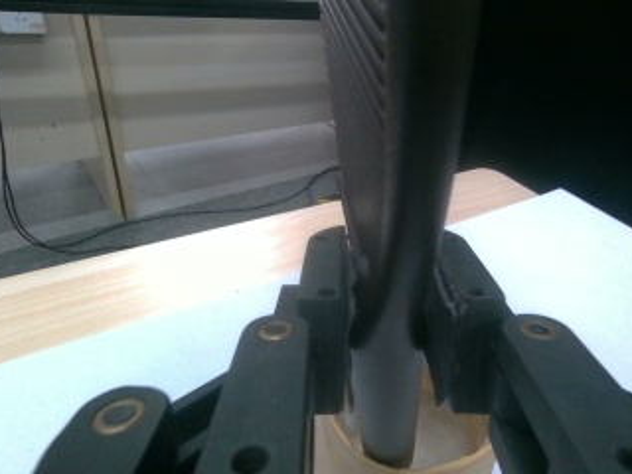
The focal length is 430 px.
### Depth of the spatula located at (395, 149) from the viewer? Give it in centimeters. No need to be exact. Reply in plain English.
Close to 6 cm.

### Order the surface at (237, 388) and the surface at (20, 93) by distance to the camera: which is closest? Reply in plain English.
The nearer one is the surface at (237, 388).

### How far does the surface at (18, 261) lie from the point of view of this shot? Give it in centimeters. No need to be exact. Reply in plain English.
Depth: 125 cm.

### Give the depth of the surface at (514, 251) relative to the camera. Give it in centimeters. No need to be exact. Reply in plain English.
Its depth is about 37 cm.

### Estimate, in the real 3D scene, the distance from the spatula located at (395, 149) to the surface at (123, 307). Give it in centimeters. No need to be exact. Reply in plain English.
Close to 29 cm.

